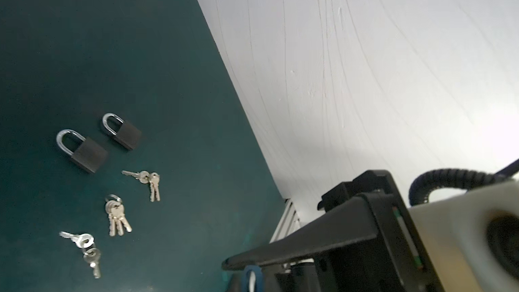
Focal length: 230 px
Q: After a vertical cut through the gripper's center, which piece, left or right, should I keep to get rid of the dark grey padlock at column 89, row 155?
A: right
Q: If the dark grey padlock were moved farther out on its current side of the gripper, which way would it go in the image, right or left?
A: left
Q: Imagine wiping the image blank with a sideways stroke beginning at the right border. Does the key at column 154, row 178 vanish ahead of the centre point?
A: no
